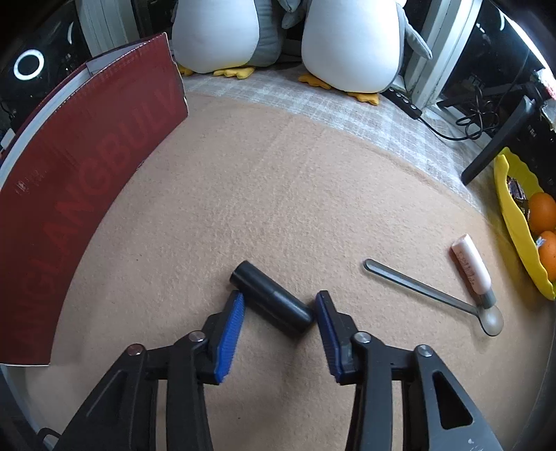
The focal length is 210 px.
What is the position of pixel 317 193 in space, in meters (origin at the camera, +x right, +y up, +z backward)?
(0.028, 0.035, -0.154)

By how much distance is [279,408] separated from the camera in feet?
0.334

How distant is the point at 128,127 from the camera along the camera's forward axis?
12.2cm

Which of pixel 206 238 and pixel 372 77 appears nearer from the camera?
pixel 206 238

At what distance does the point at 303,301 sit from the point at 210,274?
0.198ft

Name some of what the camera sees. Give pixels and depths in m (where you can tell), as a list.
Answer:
- pink tube (471, 265)
- metal spoon (434, 295): 0.125 m
- black cylinder (271, 297): 0.114 m

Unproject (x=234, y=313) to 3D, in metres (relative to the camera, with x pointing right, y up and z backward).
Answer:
(-0.022, -0.035, -0.099)

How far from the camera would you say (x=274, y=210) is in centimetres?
14.7

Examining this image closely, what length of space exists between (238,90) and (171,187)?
0.152m

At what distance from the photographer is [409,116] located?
0.694ft

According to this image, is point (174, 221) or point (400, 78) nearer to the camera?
point (174, 221)

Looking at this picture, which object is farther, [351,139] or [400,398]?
[351,139]

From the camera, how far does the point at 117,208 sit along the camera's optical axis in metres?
0.144

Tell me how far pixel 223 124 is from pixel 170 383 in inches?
8.03

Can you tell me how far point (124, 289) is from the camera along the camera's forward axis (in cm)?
12.2

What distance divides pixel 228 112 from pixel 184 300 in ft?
0.594

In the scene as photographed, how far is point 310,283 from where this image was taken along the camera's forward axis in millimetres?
131

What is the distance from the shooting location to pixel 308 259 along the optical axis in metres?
0.136
